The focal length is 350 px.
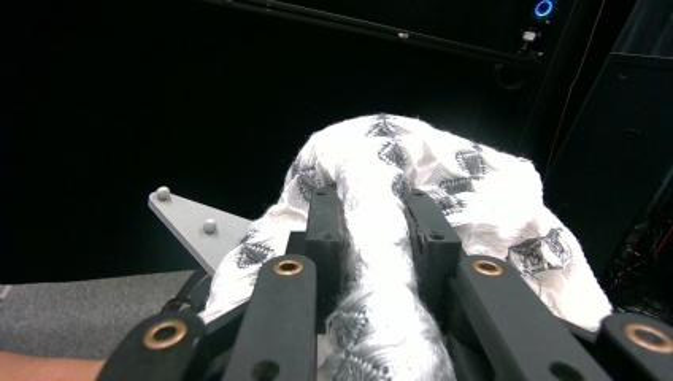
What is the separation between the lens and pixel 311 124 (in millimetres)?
1202

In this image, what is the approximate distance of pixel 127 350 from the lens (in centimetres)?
5.2

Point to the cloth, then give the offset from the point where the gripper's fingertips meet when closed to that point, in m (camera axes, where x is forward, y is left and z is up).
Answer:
(397, 207), offset (-0.023, -0.007, 0.002)

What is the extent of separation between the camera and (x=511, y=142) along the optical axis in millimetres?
1546

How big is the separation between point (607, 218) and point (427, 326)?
1838 millimetres

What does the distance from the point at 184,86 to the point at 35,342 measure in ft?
3.00

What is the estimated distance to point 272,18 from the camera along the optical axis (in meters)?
1.00

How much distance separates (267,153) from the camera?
3.902 feet

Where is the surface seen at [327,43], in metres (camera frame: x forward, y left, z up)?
(1.096, 0.026, 0.466)

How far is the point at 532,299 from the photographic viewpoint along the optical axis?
6.0 centimetres

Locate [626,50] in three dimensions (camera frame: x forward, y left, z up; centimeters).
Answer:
(204.5, -173.2, 83.6)

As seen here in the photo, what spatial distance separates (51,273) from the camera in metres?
1.11

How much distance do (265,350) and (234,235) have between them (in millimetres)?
108

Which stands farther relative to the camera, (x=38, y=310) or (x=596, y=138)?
(x=596, y=138)

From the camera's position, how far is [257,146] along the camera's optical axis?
45.96 inches

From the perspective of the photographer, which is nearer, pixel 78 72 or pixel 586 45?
pixel 78 72

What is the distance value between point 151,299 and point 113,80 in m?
0.78

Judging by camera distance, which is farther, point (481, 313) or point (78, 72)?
point (78, 72)
